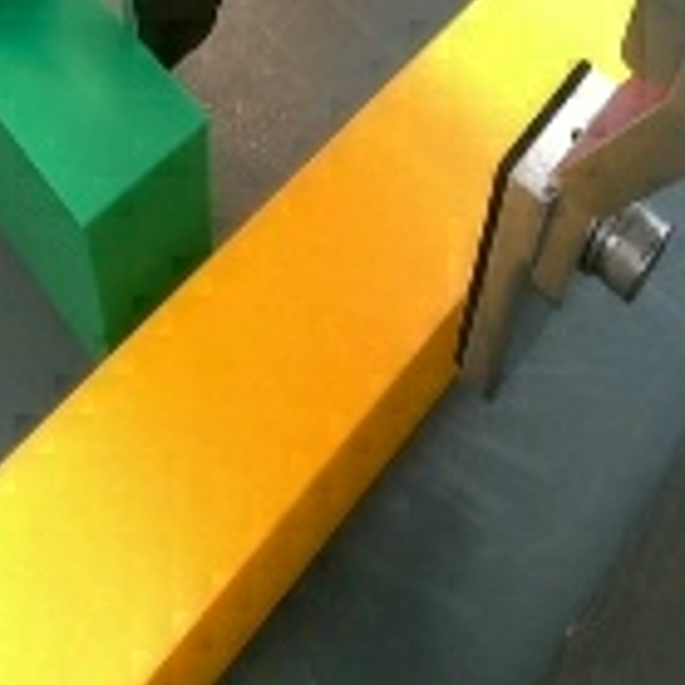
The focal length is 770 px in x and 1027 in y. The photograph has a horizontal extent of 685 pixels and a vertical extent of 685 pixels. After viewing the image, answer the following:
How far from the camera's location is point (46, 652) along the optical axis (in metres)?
0.111

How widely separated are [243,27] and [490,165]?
0.095m

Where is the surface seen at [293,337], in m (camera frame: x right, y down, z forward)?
(-0.009, -0.001, 0.139)

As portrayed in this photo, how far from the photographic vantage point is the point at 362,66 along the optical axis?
221mm

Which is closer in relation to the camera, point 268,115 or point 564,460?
point 564,460

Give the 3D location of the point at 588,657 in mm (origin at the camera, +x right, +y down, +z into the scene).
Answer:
(45, 43, 144)

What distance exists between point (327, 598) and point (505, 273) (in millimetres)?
71

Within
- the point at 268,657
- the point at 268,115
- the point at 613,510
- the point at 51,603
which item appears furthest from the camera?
the point at 268,115

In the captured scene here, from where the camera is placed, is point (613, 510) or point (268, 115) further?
point (268, 115)

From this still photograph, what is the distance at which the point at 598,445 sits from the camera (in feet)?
0.587

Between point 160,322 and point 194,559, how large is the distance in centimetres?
3.4

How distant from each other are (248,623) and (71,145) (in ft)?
0.245

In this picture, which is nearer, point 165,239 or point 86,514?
point 86,514

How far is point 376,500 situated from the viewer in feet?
0.549

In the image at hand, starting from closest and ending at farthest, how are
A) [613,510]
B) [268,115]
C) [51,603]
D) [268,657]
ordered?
1. [51,603]
2. [268,657]
3. [613,510]
4. [268,115]

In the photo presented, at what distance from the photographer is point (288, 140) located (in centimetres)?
20.6

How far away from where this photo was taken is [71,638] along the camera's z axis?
113mm

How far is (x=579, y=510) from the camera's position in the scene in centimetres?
17.2

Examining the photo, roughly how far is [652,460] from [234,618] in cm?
10.1

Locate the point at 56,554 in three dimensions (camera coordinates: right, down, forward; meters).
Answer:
(-0.045, 0.025, 0.117)

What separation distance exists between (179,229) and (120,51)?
0.095ft

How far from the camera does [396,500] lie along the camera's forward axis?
0.168 m

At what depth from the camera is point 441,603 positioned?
6.29 inches
